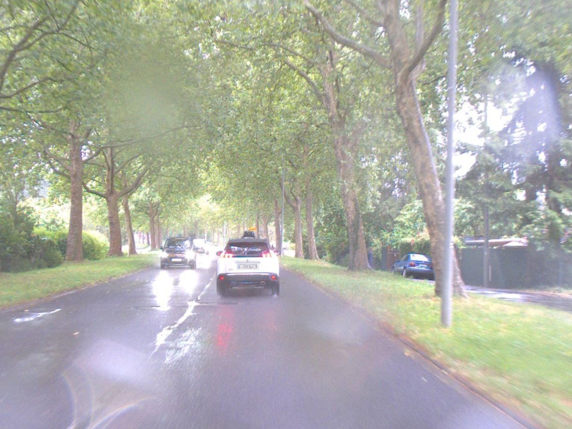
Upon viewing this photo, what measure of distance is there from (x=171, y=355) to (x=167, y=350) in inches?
17.0

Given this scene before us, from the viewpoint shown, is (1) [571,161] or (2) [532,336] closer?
(2) [532,336]

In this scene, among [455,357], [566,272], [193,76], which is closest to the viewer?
[455,357]

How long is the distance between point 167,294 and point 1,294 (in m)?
4.76

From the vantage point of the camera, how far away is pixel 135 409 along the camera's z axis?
22.8ft

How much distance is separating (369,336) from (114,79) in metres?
17.6

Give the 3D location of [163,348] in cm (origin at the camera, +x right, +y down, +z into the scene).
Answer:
(-173, 180, 1074)

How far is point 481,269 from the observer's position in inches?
1438

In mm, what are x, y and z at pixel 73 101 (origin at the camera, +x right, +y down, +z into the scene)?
(-8008, -4068, 28981)

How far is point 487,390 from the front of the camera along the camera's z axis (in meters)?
7.74

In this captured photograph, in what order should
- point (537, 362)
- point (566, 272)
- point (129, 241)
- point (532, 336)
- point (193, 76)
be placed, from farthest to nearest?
point (129, 241) → point (193, 76) → point (566, 272) → point (532, 336) → point (537, 362)

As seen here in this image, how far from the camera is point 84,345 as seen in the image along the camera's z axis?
10.9 metres

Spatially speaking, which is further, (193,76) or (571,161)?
(193,76)

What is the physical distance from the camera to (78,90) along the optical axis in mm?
28639

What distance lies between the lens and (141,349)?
35.3 ft

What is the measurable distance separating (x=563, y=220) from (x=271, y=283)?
1209 cm

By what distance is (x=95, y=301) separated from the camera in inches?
769

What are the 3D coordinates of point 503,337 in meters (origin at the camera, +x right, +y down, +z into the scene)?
(3.09, 1.66, 10.86)

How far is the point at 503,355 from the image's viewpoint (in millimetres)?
9147

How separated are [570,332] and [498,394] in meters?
5.84

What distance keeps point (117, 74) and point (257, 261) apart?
14.7 meters

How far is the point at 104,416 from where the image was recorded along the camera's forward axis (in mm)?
6659

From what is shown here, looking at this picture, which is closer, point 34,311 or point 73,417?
point 73,417
